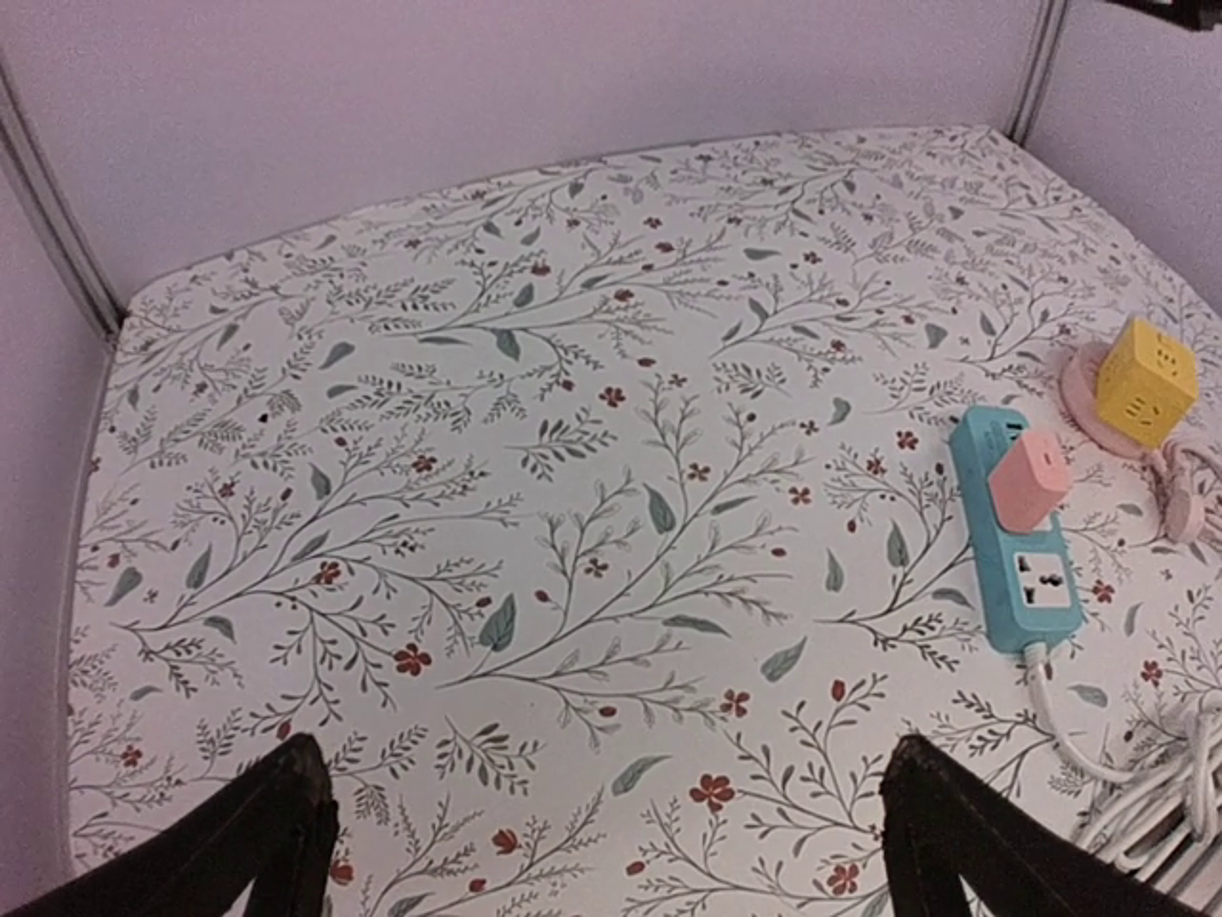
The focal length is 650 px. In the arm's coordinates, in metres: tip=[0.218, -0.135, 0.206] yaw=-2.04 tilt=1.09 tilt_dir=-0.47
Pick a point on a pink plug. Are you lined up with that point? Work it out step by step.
Pink plug: pixel (1028, 482)
Going straight down, the gripper lands at: (604, 846)
Error right in the image ≈ 0.225 m
Error up in the image ≈ 0.153 m
Image right, in the arm's axes = (cos(yaw), sin(yaw)) = (cos(-2.04), sin(-2.04)) = (-0.452, -0.892)
Image up, in the arm's axes = (-sin(yaw), cos(yaw)) = (0.892, -0.452)
Move = error right × image right + error up × image up = 0.225 × (-0.452, -0.892) + 0.153 × (0.892, -0.452) = (0.035, -0.270) m
Target = tip + move = (0.218, -0.135) + (0.035, -0.270) = (0.253, -0.405) m
Length of the move = √(0.035² + (-0.270)²) = 0.272 m
Lined up (within 0.02 m)? 0.272 ≥ 0.02, so no
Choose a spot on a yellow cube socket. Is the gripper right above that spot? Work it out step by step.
Yellow cube socket: pixel (1148, 373)
Going straight down, the gripper lands at: (604, 846)
Error right in the image ≈ 0.358 m
Error up in the image ≈ 0.224 m
Image right, in the arm's axes = (cos(yaw), sin(yaw)) = (cos(-2.04), sin(-2.04)) = (-0.452, -0.892)
Image up, in the arm's axes = (-sin(yaw), cos(yaw)) = (0.892, -0.452)
Move = error right × image right + error up × image up = 0.358 × (-0.452, -0.892) + 0.224 × (0.892, -0.452) = (0.038, -0.421) m
Target = tip + move = (0.218, -0.135) + (0.038, -0.421) = (0.256, -0.556) m
Length of the move = √(0.038² + (-0.421)²) = 0.423 m
Lined up (within 0.02 m)? 0.423 ≥ 0.02, so no
